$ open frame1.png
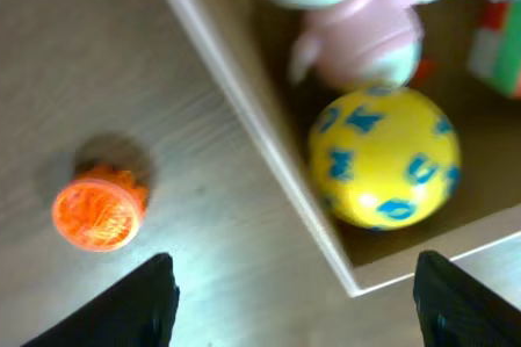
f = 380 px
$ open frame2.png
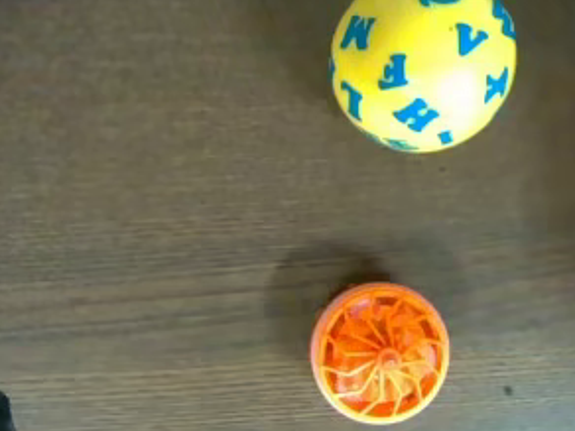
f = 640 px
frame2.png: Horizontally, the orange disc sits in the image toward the right.
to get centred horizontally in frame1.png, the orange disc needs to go right.
